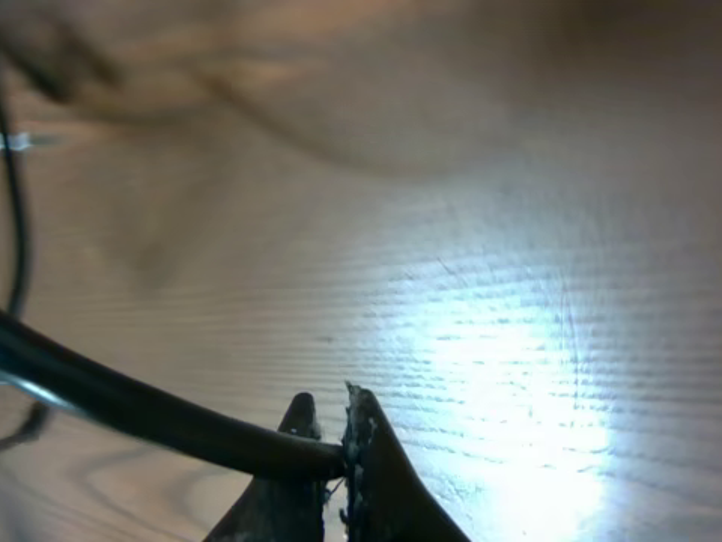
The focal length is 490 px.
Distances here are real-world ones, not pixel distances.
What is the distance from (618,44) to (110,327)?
0.872 ft

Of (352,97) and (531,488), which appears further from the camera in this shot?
(531,488)

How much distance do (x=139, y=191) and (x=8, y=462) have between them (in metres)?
0.30

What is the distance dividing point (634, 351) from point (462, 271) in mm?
62

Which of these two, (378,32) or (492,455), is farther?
(492,455)

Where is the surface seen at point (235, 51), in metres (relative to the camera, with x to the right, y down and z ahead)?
(-0.048, -0.084, 0.183)

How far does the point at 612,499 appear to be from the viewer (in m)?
0.19

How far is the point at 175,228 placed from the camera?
224mm

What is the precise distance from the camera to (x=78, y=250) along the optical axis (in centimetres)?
25.4

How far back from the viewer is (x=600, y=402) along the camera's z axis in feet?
0.59

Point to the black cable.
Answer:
(104, 383)

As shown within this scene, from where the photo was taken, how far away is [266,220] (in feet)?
0.67

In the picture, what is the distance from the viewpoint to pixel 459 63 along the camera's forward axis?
0.16 meters

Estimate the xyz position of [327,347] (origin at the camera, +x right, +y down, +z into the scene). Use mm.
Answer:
(-15, 34, 216)

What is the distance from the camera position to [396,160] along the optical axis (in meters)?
0.18

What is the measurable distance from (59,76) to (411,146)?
173 millimetres

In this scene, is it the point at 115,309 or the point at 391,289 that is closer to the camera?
the point at 391,289

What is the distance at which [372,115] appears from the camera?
0.17 m
